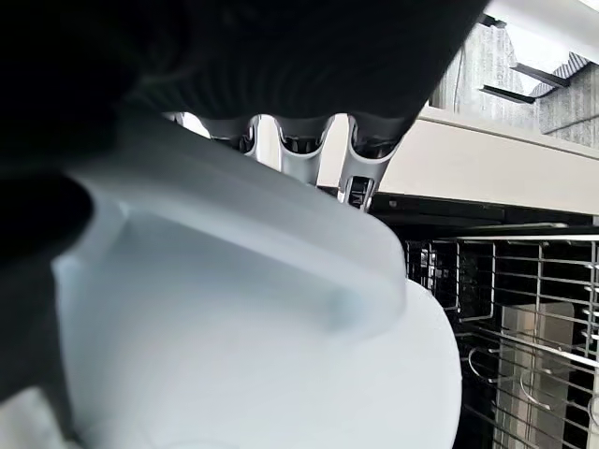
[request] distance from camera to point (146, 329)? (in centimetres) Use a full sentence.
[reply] The distance between the lens and point (146, 329) is 7.8 centimetres.
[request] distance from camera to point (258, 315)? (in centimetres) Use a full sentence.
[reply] The distance between the lens and point (258, 315) is 8.2 centimetres.
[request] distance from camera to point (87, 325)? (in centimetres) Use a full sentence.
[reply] The distance between the lens and point (87, 325) is 7.5 centimetres.
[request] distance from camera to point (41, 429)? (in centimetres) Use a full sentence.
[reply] The distance between the lens and point (41, 429) is 7.7 centimetres.
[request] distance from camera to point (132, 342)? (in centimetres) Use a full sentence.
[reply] The distance between the lens and point (132, 342) is 7.9 centimetres.
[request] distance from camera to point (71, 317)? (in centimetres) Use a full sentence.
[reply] The distance between the lens and point (71, 317) is 7.3 centimetres.
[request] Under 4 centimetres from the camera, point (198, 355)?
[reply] No.
